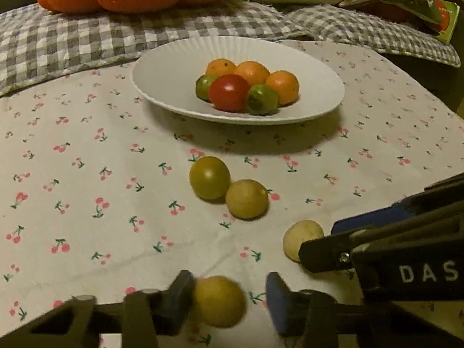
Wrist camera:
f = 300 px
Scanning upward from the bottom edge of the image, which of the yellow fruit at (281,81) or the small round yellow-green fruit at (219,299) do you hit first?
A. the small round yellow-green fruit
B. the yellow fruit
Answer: A
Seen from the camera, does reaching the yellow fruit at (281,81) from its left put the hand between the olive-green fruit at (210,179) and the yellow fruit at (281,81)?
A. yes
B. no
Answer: A
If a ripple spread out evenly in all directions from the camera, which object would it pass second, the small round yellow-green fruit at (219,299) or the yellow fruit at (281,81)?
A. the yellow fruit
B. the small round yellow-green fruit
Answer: A
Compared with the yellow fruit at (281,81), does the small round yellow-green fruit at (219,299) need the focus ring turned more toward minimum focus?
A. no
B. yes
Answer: B
